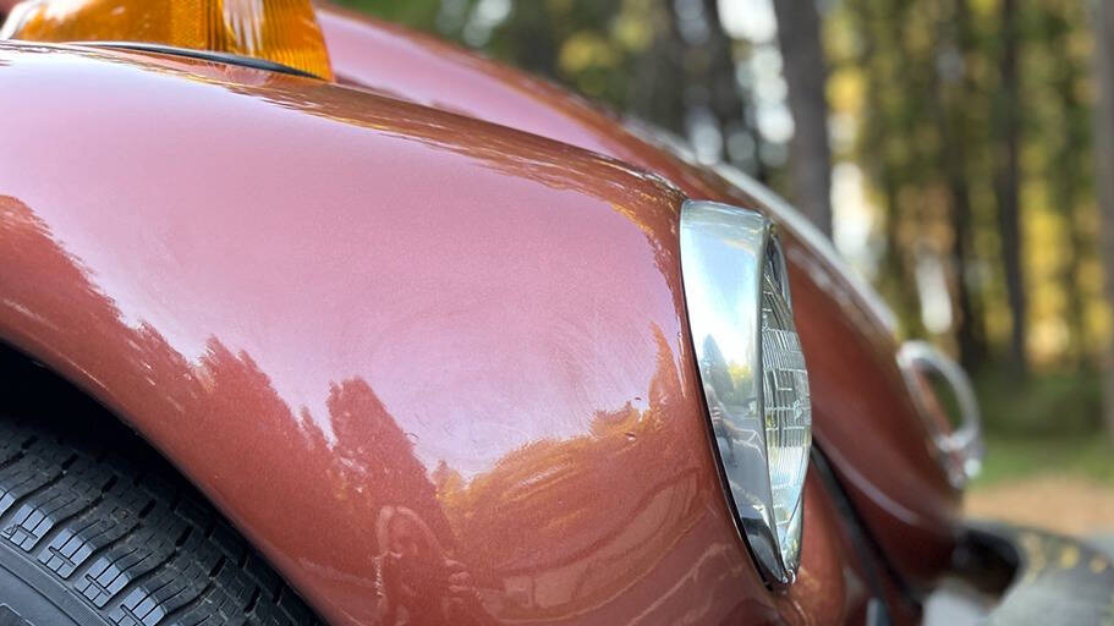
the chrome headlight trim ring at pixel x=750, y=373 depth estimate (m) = 1.04
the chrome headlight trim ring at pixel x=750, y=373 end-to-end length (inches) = 8
